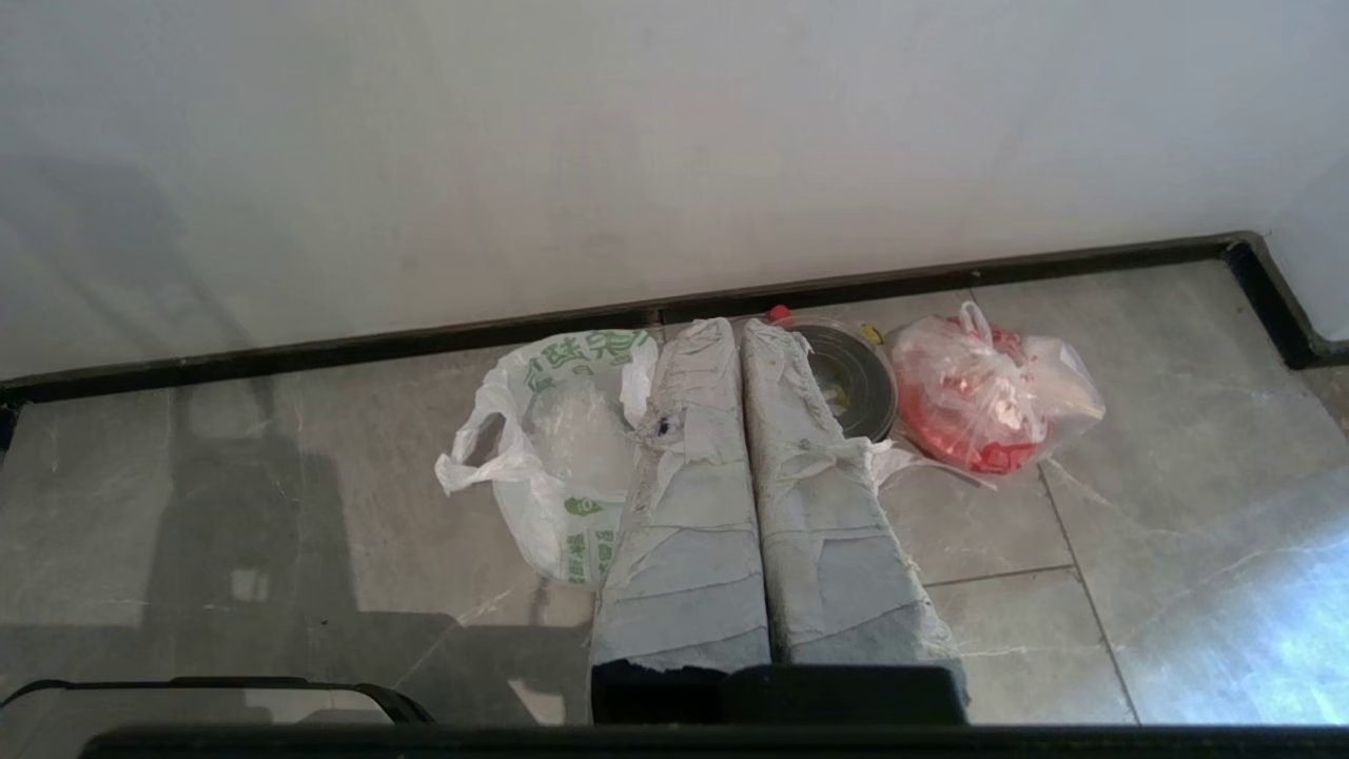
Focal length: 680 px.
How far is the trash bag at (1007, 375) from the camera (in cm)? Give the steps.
Real size ≈ 19.5 cm
Edge pixels: (905, 427), (1068, 345)
Apparent size = √((1068 − 905)² + (427 − 345)²) = 182 px
Distance = focal length × real size ÷ apparent size = 680 × 19.5 ÷ 182 = 72.9 cm
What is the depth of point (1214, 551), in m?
0.728
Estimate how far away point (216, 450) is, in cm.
80.9
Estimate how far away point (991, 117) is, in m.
0.650
